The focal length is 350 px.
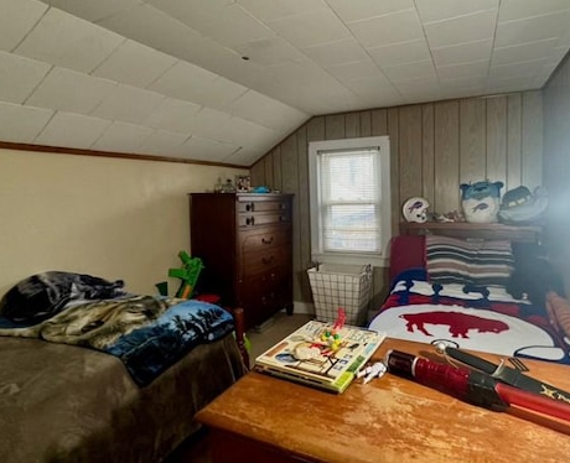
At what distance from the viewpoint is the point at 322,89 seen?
2833 millimetres

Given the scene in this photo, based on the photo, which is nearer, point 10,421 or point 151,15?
point 10,421

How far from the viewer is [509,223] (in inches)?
114

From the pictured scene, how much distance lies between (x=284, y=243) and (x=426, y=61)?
2214 millimetres

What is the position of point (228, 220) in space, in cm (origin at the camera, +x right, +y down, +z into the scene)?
(-49, -10, 311)

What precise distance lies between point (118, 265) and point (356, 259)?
89.3 inches

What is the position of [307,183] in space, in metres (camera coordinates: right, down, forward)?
(0.26, -0.54, 3.87)

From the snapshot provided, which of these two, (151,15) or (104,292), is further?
(104,292)

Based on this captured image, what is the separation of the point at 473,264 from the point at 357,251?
1.23 m

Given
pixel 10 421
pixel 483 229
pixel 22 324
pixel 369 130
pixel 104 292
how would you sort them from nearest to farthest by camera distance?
pixel 10 421
pixel 22 324
pixel 104 292
pixel 483 229
pixel 369 130

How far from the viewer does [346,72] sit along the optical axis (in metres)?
2.45

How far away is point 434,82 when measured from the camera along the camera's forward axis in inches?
106

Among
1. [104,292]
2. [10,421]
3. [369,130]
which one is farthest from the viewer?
[369,130]

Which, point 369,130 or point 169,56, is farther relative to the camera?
point 369,130

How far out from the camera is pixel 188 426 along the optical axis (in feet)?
5.97

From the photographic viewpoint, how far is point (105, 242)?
8.66ft

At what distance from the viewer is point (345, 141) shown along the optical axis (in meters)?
3.64

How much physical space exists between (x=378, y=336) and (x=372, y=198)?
2651mm

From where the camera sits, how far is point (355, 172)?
370 centimetres

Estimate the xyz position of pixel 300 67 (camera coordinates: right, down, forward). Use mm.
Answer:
(108, -1123, 2337)

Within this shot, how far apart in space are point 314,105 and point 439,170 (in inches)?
53.0

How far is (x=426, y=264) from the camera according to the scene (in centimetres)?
289

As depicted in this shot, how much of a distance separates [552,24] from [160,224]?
2981 millimetres
